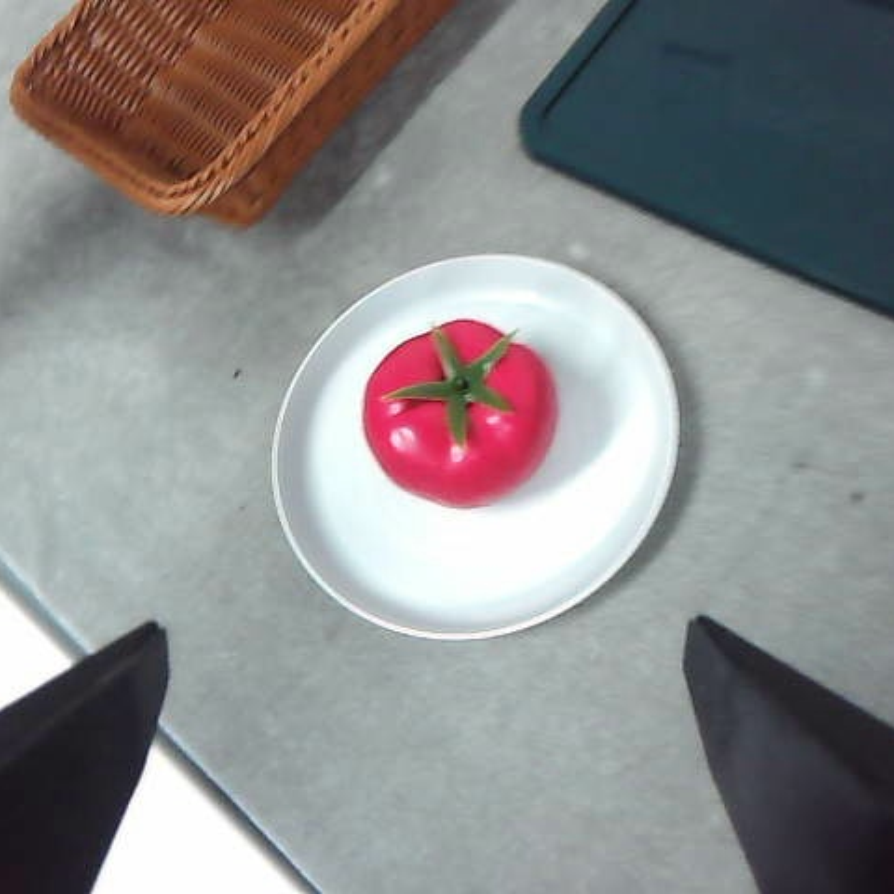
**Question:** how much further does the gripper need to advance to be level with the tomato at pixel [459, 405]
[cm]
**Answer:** Measured along the approach axis, the fingertips are short of the tomato at pixel [459, 405] by 21 centimeters.

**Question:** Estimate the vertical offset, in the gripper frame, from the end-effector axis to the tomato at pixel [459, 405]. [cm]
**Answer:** The up/down move of the end effector in its own frame that lines it up with the tomato at pixel [459, 405] is 3 centimeters down.

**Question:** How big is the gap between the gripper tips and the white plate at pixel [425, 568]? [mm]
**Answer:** Right now, the white plate at pixel [425, 568] is 251 millimeters from the gripper tips.

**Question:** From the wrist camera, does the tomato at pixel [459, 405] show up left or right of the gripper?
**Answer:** With respect to the fingers, the tomato at pixel [459, 405] is located on the right.

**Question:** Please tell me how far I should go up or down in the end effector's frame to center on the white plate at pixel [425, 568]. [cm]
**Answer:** The up/down move of the end effector in its own frame that lines it up with the white plate at pixel [425, 568] is 11 centimeters down.

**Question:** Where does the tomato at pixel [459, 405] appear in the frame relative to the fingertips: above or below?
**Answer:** The tomato at pixel [459, 405] appears above the fingertips in the frame.

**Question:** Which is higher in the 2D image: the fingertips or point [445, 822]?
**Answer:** The fingertips are higher in the 2D image.

